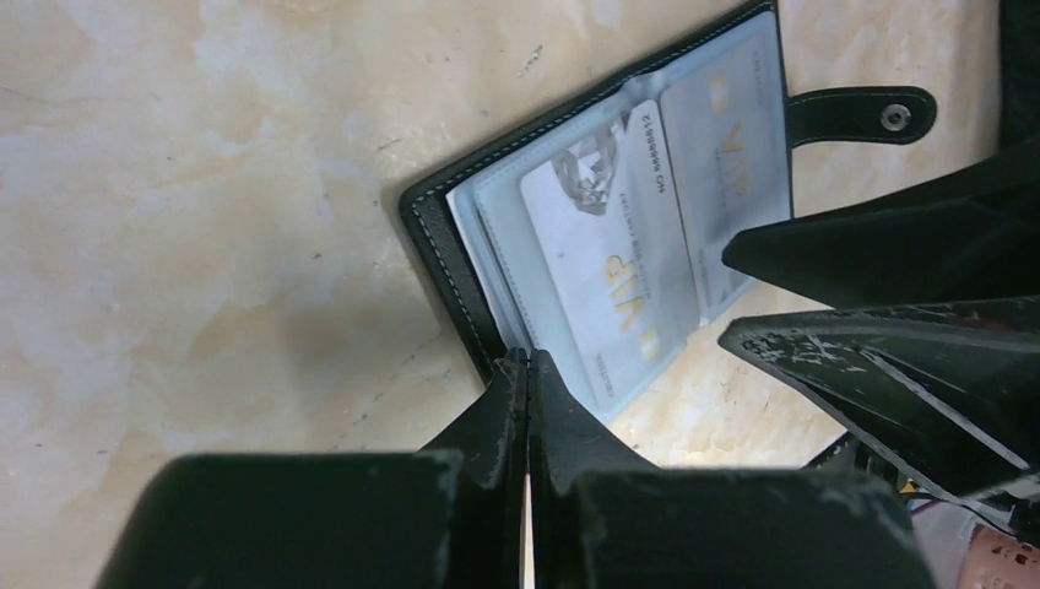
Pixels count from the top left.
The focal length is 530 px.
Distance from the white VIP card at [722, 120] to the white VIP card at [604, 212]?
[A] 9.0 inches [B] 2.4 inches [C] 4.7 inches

[B] 2.4 inches

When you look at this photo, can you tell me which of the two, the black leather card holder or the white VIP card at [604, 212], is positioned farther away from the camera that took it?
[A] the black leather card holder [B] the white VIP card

[A] the black leather card holder

